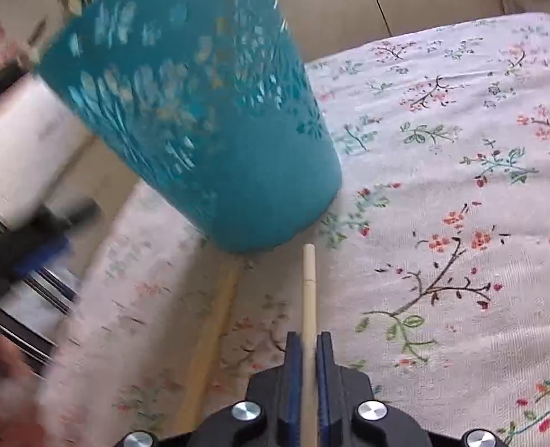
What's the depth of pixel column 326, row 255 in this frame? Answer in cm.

17 centimeters

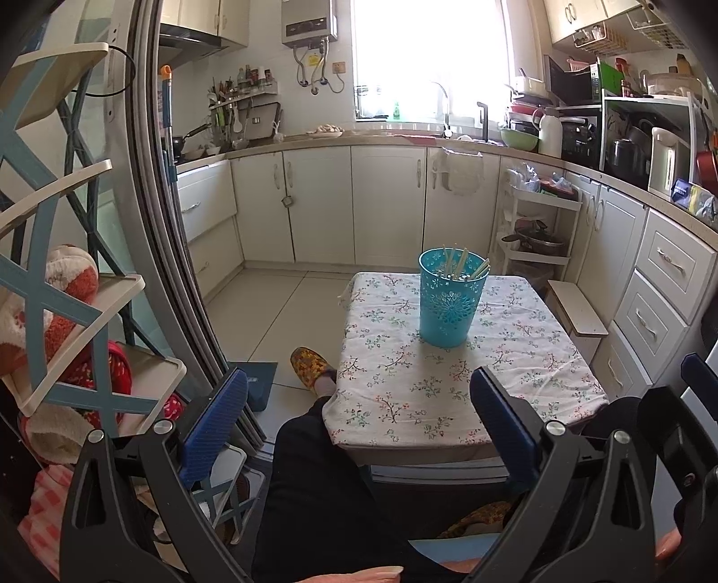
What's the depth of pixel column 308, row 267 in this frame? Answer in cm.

164 centimeters

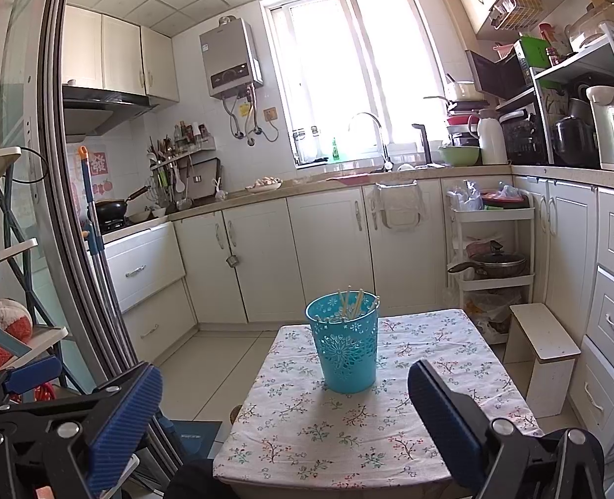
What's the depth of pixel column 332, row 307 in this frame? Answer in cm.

58 centimeters

